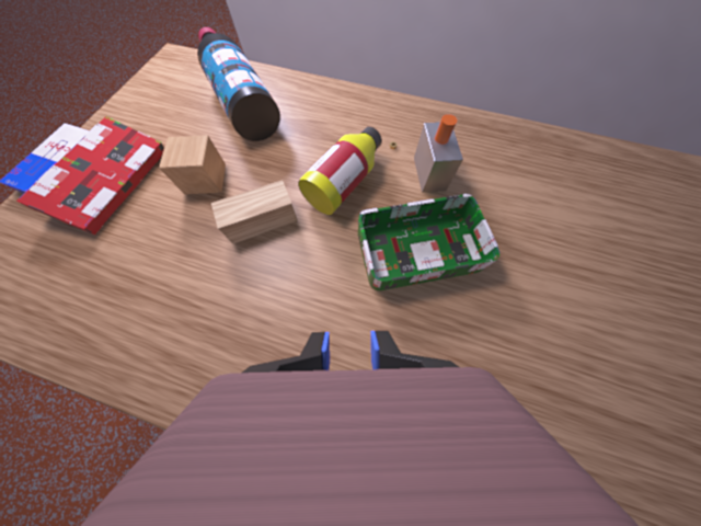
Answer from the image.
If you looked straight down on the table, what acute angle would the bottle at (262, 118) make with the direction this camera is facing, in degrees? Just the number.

30

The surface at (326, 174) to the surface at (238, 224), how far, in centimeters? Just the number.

11.2

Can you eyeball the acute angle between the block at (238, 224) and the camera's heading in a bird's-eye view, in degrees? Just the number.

67

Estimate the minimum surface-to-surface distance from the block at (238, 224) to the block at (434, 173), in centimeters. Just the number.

16.6

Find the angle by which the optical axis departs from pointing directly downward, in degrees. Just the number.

23

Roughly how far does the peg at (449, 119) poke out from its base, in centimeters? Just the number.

2.5

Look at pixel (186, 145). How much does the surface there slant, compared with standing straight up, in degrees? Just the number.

90

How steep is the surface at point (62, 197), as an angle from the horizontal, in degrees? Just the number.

16

